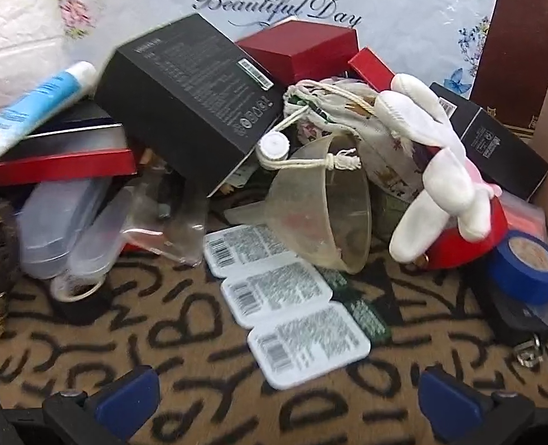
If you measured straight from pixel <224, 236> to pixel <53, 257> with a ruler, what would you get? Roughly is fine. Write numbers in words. twelve centimetres
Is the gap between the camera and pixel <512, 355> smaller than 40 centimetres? yes
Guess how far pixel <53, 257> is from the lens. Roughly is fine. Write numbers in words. twenty-two centimetres
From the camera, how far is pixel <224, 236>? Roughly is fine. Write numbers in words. twenty-nine centimetres
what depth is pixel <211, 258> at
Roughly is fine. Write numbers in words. twenty-seven centimetres
